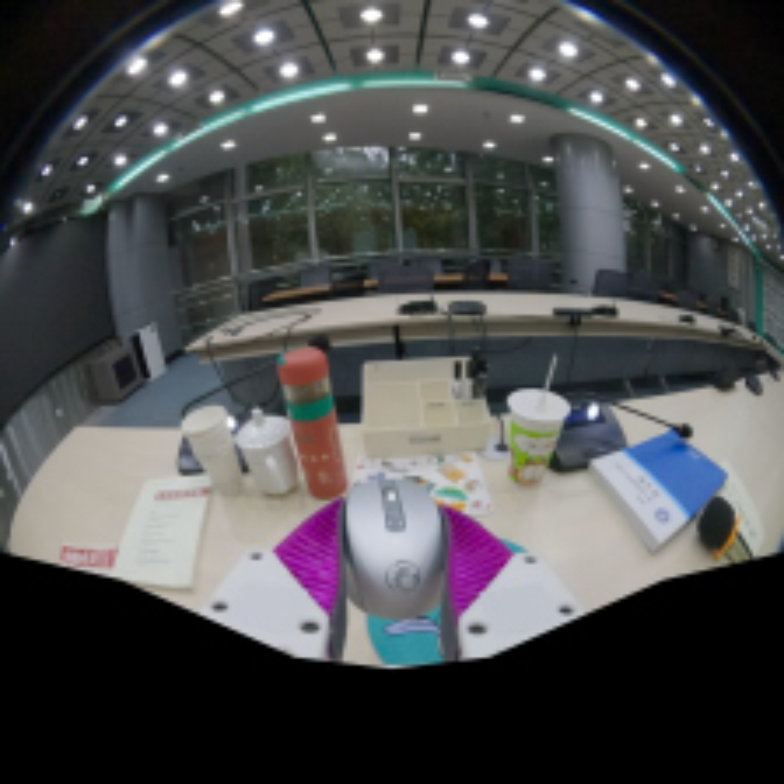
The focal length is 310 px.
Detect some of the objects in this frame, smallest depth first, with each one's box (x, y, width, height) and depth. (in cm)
- teal mouse pad: [368, 539, 157, 126]; 23.2 cm
- cream notebook: [112, 476, 98, 112]; 32.1 cm
- red thermos bottle: [276, 346, 70, 154]; 36.3 cm
- white paper cup: [508, 388, 62, 98]; 36.8 cm
- white paper cup: [182, 406, 60, 88]; 39.6 cm
- white lidded mug: [234, 410, 64, 84]; 39.9 cm
- colorful patterned paper: [354, 452, 140, 62]; 46.9 cm
- beige desk organizer: [360, 357, 130, 101]; 54.9 cm

